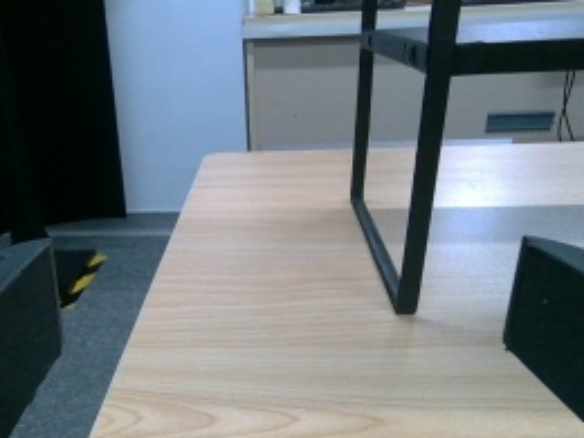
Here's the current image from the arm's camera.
Question: What's the distance to the point at (275, 373) from the camera position in meters?
Answer: Approx. 0.28 meters

Question: I want the one farther from the camera, the point at (165, 223) or the point at (133, 412).
Answer: The point at (165, 223)

Question: Measure how far the point at (165, 223) and the point at (131, 102) are from each other. (Unit: meters)
Answer: Approx. 0.47 meters

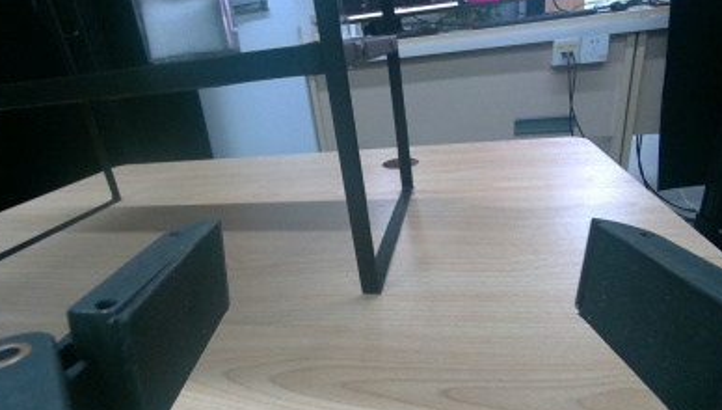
Question: What's the distance to the point at (54, 60) from the camera position in meters?
Answer: Approx. 1.52 meters

Question: I want the one farther from the camera, the point at (410, 297) or the point at (687, 109).
Answer: The point at (687, 109)

Question: Measure how far the point at (687, 109) and the point at (719, 97) are from each other. (Unit: meters)
Answer: Approx. 0.08 meters

